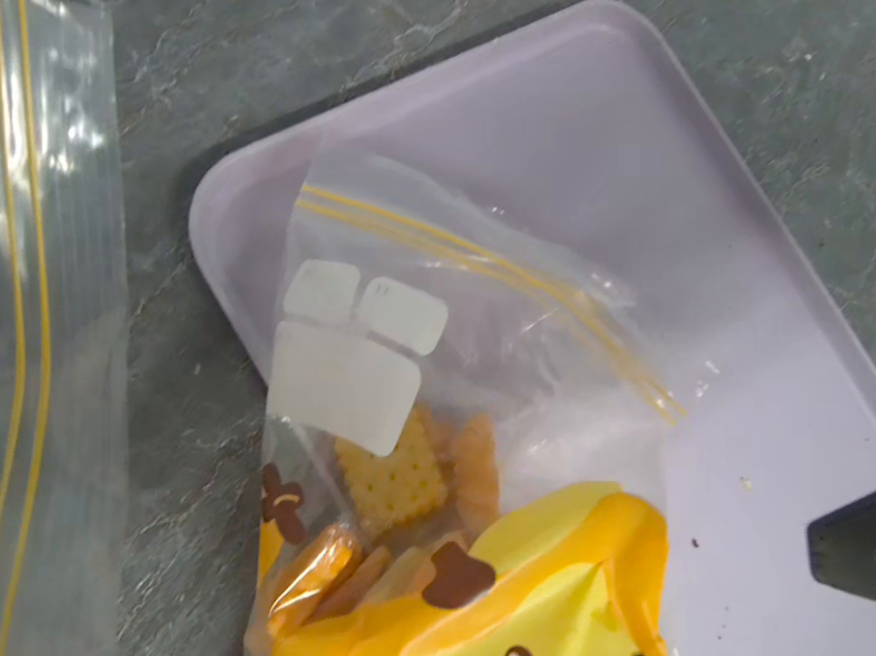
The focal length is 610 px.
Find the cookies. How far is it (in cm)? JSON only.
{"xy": [386, 479], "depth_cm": 18.8}
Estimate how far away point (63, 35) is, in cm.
15.4
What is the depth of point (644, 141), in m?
0.318
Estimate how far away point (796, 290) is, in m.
0.325
